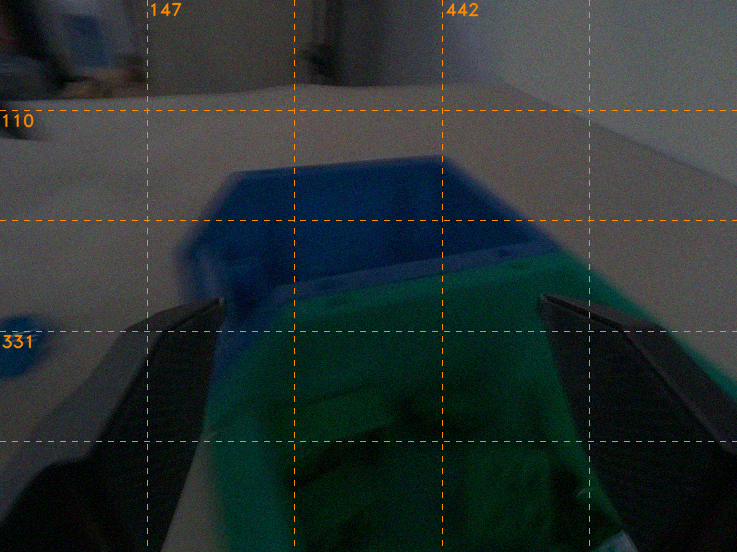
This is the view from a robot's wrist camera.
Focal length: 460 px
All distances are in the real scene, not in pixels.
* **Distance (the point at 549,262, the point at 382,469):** 0.121 m
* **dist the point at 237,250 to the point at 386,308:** 0.123 m
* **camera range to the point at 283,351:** 0.173 m
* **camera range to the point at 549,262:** 0.212 m
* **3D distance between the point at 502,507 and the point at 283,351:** 0.105 m
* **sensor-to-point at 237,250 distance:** 0.270 m
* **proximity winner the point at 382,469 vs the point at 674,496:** The point at 674,496
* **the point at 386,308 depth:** 0.183 m
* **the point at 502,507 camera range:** 0.177 m
